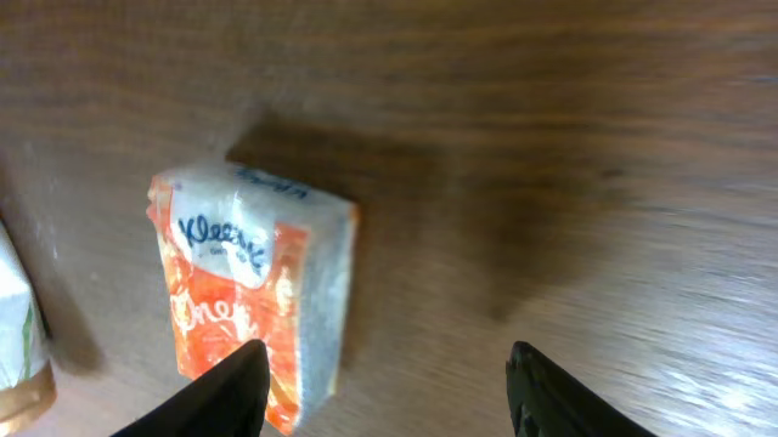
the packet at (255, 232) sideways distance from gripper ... Left 3.2 centimeters
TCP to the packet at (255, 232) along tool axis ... 1.4 centimeters
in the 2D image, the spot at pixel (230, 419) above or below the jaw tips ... Below
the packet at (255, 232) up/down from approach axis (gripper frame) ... Up 2.8 centimeters
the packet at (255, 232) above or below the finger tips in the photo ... Above
